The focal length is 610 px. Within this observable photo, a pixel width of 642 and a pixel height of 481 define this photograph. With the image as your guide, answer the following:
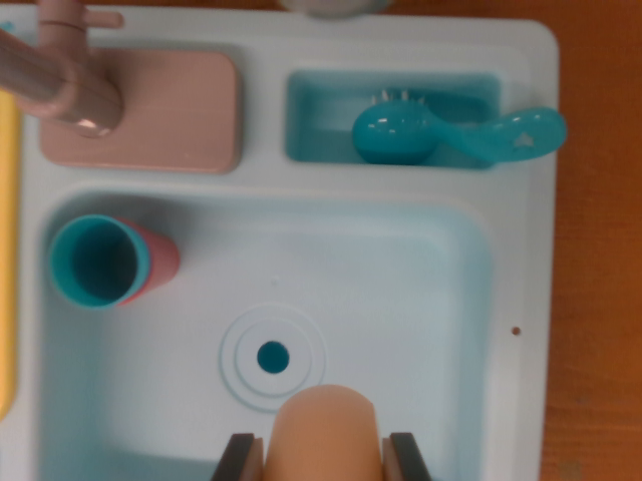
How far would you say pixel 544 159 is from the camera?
26.2cm

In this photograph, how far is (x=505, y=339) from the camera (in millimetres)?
267

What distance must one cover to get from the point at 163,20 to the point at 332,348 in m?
0.183

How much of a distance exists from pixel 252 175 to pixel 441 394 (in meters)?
0.157

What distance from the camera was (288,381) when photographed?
0.336m

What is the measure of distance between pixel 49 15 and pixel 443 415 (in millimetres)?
260

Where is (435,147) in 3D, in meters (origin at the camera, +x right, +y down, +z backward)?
(0.052, -0.046, -0.286)

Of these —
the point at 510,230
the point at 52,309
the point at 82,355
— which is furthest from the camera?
the point at 82,355

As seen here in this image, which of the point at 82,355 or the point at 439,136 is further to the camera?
the point at 82,355

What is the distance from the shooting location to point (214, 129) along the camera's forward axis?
10.07 inches

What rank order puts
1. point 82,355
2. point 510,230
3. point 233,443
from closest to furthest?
1. point 233,443
2. point 510,230
3. point 82,355

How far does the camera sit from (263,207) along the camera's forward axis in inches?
12.09

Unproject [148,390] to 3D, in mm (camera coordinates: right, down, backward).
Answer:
(-97, 79, -340)

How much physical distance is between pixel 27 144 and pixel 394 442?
0.717 feet

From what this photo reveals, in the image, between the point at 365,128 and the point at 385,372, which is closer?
the point at 365,128

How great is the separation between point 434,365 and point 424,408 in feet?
0.079

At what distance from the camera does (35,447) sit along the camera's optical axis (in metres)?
0.283

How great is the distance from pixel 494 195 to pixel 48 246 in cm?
20.1

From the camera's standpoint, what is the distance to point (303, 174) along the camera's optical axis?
0.883 feet

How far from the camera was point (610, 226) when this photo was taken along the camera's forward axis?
1.165 feet

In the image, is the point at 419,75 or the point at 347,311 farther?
the point at 347,311

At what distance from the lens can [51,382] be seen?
292 mm

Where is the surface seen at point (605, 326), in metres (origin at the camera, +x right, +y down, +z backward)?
(0.162, 0.046, -0.358)
